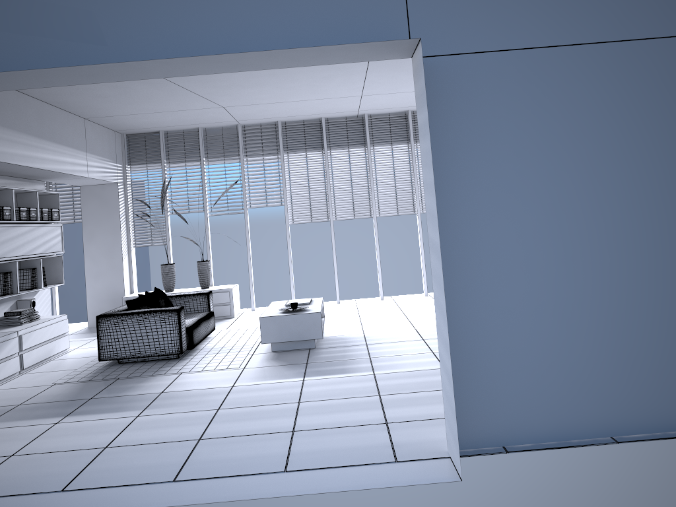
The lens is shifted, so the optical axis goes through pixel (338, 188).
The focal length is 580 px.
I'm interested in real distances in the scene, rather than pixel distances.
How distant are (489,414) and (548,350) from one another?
0.49 meters

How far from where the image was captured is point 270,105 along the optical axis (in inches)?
327

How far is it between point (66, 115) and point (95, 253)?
254 centimetres

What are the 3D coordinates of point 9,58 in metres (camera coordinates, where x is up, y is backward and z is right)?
(0.75, -3.34, -1.89)

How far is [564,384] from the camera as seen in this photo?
325 centimetres

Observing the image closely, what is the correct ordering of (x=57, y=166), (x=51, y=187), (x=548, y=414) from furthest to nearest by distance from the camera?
(x=51, y=187) → (x=57, y=166) → (x=548, y=414)

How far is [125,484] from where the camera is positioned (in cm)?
315

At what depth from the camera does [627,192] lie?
3.31m

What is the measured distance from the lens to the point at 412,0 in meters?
3.37

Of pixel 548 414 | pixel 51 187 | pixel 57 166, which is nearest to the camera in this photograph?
pixel 548 414

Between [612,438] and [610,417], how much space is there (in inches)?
4.3

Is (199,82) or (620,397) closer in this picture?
(620,397)

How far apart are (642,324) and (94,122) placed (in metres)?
7.61

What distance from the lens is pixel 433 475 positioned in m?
2.95

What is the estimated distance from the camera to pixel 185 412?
4321mm

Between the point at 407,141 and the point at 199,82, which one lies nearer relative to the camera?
the point at 199,82

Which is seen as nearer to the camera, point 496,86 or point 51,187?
point 496,86

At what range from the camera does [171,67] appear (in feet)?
10.3

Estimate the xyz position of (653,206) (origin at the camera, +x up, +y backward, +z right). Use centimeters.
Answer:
(-10, -331, 179)

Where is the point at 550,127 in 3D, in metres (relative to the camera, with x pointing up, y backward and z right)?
(0.35, -3.33, 1.22)

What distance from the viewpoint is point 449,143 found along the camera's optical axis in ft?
10.9

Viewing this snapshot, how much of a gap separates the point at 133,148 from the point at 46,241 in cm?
260

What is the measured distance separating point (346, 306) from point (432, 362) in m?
3.89
